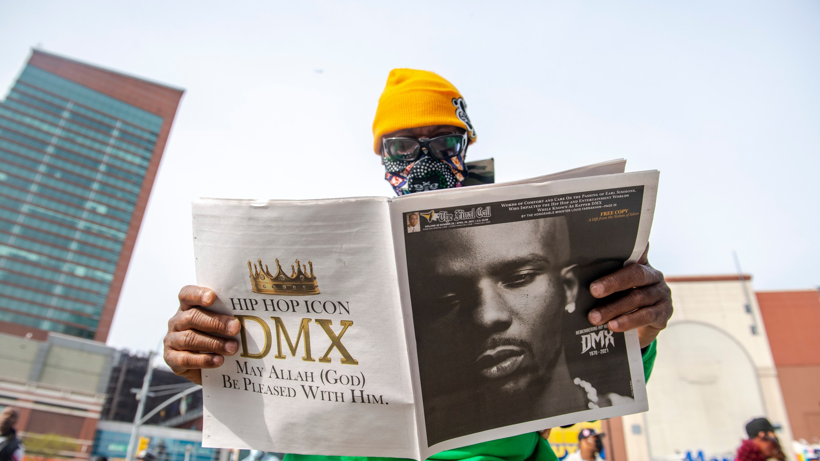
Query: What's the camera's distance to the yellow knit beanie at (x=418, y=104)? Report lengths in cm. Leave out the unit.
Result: 88.6
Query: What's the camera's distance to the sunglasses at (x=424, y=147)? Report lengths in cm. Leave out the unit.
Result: 87.3
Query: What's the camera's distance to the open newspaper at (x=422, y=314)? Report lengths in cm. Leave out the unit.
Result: 55.1
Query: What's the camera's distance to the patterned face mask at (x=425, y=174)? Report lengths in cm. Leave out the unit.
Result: 85.8
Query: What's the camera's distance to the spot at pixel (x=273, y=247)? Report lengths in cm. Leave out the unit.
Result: 55.1
